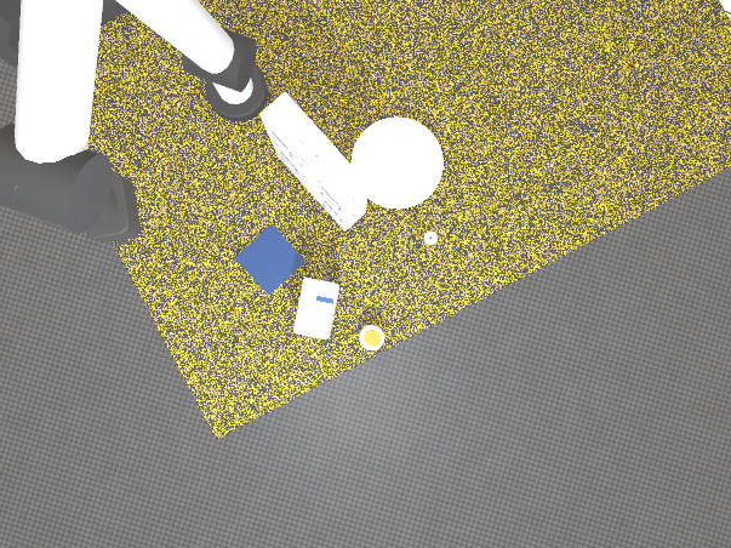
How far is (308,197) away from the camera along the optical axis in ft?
4.055

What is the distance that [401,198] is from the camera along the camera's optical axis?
1.226 metres

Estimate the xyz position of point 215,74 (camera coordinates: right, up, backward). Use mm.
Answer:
(-248, 328, -1048)

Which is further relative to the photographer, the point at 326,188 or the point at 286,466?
the point at 286,466

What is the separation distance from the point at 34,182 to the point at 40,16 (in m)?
0.156

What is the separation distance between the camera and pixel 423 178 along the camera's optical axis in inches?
48.54

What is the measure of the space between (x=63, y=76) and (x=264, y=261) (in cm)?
64.4

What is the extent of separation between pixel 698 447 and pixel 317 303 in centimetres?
155.1

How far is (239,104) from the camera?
3.967 ft

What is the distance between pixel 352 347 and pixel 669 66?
0.837 m

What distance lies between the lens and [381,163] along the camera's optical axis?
1240 millimetres

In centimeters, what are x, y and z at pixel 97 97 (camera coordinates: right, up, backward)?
(-52.5, 34.5, -123.8)

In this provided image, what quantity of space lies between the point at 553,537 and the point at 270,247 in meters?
1.389

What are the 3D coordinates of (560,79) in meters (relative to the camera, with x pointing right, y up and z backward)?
(0.384, 0.382, -1.264)

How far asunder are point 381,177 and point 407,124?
112 millimetres

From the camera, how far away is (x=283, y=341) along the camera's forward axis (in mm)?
1216

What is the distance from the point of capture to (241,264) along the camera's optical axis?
3.982 ft

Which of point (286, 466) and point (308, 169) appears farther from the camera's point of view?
point (286, 466)

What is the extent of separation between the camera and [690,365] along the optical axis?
200.3cm

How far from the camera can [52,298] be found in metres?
1.966
